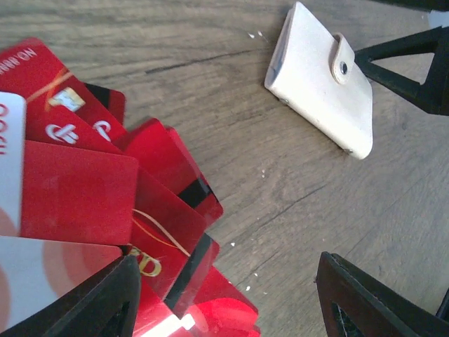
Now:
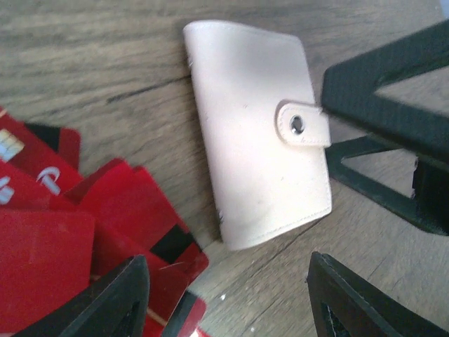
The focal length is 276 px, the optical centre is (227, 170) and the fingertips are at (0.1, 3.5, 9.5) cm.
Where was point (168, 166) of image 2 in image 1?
[192, 130]
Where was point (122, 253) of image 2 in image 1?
[157, 194]
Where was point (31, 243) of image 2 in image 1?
[91, 175]
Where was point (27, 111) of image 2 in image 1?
[86, 74]
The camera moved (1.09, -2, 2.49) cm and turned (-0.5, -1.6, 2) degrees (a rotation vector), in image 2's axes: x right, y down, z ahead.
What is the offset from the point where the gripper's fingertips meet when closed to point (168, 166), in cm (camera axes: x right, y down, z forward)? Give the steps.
Match in image 1: (192, 130)
Lens distortion: small
With the camera's turn undone = (192, 130) rotated by (0.5, 1.6, -2) degrees = (198, 129)
Disparity in y = 129 - 166 = -37 px
Pixels from centre = 129 - 170 = -41 px
Depth = (focal length · move down - pixels from centre · move ahead) / disparity = (276 · (-2) - (-41) · 2.49) / (-37) = (-552 - (-102.09)) / (-37) = -449.91 / (-37) = 12.2 cm
Right of the camera = (x - centre x) · depth / focal length = (168 - 227) · 12.2 / 276 = -2.6 cm
Down from the camera = (y - centre y) · depth / focal length = (166 - 170) · 12.2 / 276 = -0.2 cm
From the fingertips = (right, down, depth) - fingertips = (-2.6, -0.2, 12.2) - (0.1, 3.5, 9.5) = (-2.7, -3.7, 2.7) cm
Is that point where the fingertips would close? no
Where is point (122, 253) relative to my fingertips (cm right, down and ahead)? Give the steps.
Match in image 1: (157, 194)
Lens distortion: small
With the camera's turn undone = (157, 194) rotated by (0.5, 1.6, -2) degrees = (166, 194)
Disparity in y = 194 - 253 = -59 px
Pixels from centre = 194 - 170 = 24 px
Depth = (focal length · move down - pixels from centre · move ahead) / disparity = (276 · (-2) - 24 · 2.49) / (-59) = (-552 - 59.76) / (-59) = -611.76 / (-59) = 10.4 cm
Right of the camera = (x - centre x) · depth / focal length = (122 - 227) · 10.4 / 276 = -4.0 cm
Down from the camera = (y - centre y) · depth / focal length = (253 - 170) · 10.4 / 276 = 3.1 cm
From the fingertips = (right, down, depth) - fingertips = (-4.0, 3.1, 10.4) - (0.1, 3.5, 9.5) = (-4.1, -0.4, 0.9) cm
Is that point where the fingertips would close? maybe
